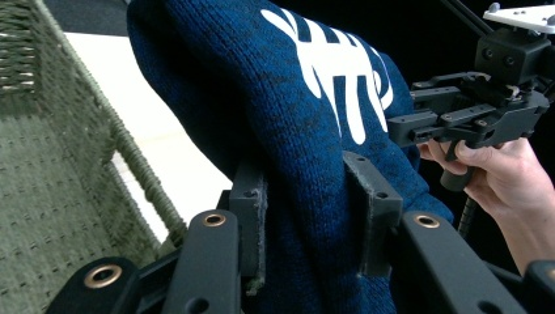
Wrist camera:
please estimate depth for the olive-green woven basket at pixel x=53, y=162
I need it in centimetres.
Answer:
26.8 centimetres
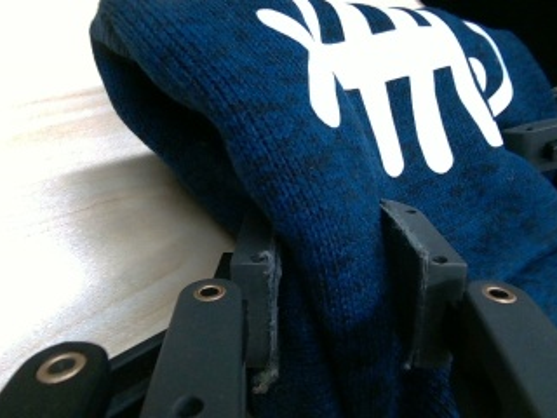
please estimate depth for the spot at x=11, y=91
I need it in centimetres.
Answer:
12.5 centimetres
